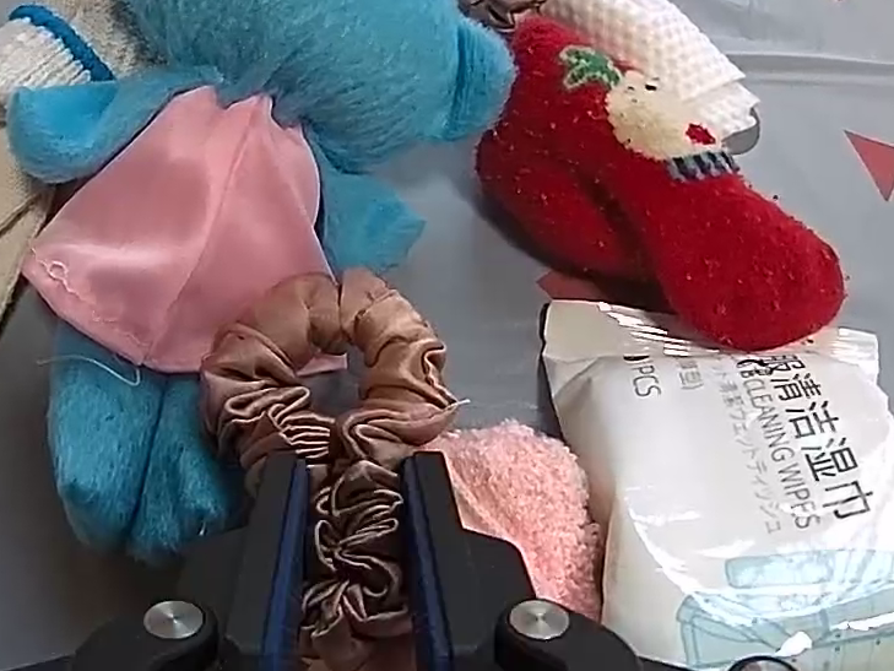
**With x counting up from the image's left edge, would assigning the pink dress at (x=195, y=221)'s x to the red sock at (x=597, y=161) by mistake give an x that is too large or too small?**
Too small.

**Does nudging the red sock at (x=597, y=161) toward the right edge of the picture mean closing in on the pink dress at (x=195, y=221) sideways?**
No.

